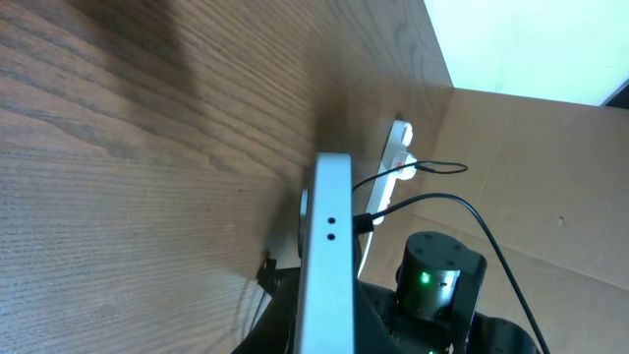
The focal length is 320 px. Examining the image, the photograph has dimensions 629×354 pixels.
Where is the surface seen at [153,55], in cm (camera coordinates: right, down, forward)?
(-10.5, -7.8, 20.4)

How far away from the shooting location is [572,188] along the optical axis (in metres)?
0.83

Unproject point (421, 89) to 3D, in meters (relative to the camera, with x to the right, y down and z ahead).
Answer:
(0.236, -0.198, 0.723)

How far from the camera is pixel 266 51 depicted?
0.29 m

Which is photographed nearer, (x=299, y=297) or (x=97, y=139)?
(x=299, y=297)

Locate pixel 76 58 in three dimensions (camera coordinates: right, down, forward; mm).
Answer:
(-129, -64, 170)

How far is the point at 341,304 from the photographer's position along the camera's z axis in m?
0.07

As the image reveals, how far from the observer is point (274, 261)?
39.1 cm

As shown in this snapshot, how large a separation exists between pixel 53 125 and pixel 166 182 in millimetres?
81

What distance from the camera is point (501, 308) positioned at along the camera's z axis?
0.89m

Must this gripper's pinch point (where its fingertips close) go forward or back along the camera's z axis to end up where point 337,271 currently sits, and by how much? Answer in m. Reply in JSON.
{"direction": "back", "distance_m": 0.021}

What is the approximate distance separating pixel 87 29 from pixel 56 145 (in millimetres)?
65

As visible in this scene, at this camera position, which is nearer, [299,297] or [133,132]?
[299,297]

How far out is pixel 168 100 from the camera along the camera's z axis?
0.22 m

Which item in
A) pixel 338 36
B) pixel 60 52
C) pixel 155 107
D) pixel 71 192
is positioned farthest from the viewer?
pixel 338 36

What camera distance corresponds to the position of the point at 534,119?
89.3 cm

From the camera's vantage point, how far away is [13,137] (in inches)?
6.22

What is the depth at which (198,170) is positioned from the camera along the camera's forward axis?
0.856ft

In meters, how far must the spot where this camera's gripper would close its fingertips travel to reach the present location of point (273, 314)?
0.03

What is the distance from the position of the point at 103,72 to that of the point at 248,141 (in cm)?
13.4

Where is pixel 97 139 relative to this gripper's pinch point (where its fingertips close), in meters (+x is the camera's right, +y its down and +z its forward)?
(-0.131, -0.057, 0.095)

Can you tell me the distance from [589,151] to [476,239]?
364 mm

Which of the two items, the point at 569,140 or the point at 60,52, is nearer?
the point at 60,52

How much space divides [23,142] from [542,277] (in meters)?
1.05

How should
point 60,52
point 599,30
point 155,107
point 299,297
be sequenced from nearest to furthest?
point 299,297 < point 60,52 < point 155,107 < point 599,30

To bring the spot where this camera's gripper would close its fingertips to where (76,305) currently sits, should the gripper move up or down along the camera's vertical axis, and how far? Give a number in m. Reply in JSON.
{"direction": "down", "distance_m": 0.051}

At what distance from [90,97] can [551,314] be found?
1.06m
